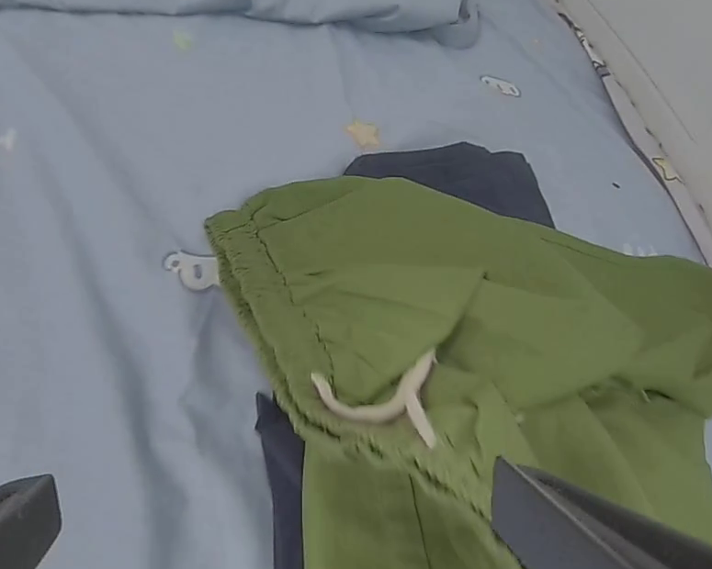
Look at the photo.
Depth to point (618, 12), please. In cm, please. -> Somewhere near 65.1 centimeters.
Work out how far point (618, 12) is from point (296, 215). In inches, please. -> Looks like 27.0 inches.
